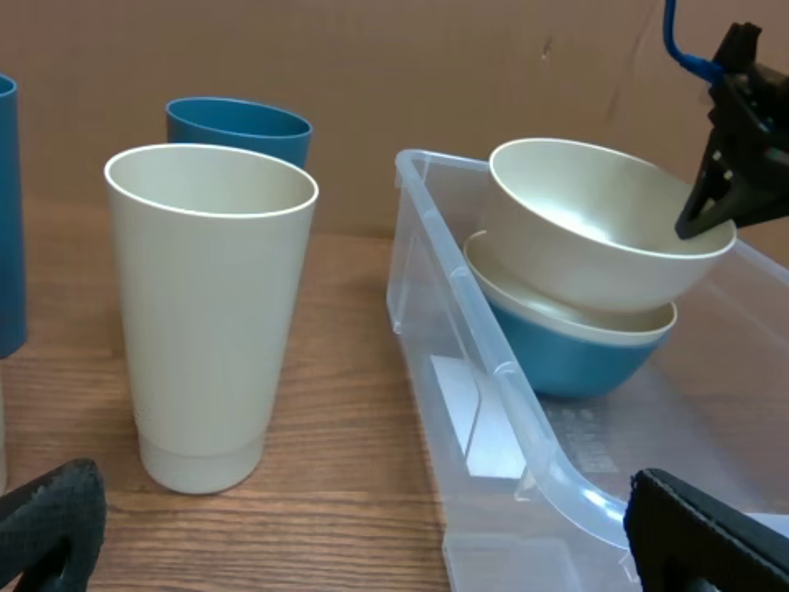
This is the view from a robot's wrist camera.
- Which side edge of the frame is the container at column 753, row 410 farthest from: left or right?
= left
- In standard image coordinates, is the x value of the cream tumbler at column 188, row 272 less than half the image width?
= yes
